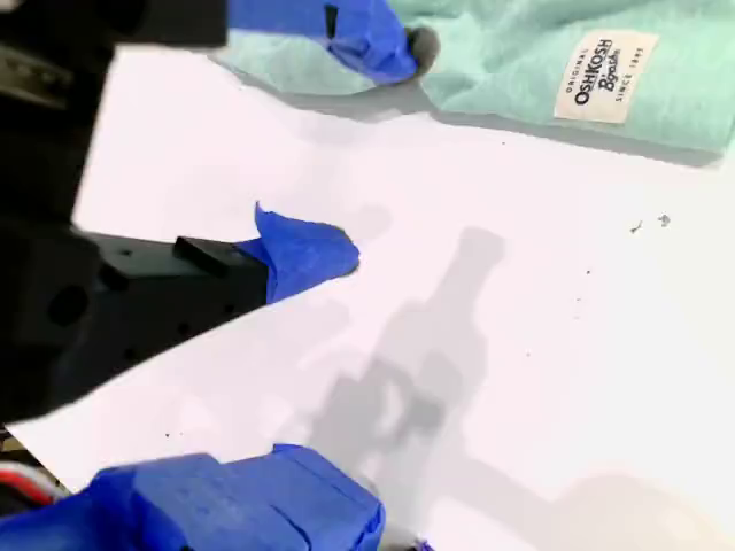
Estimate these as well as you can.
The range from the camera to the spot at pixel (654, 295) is five inches.
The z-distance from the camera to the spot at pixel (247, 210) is nine inches.
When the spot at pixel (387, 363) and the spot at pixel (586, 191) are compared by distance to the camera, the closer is the spot at pixel (586, 191).
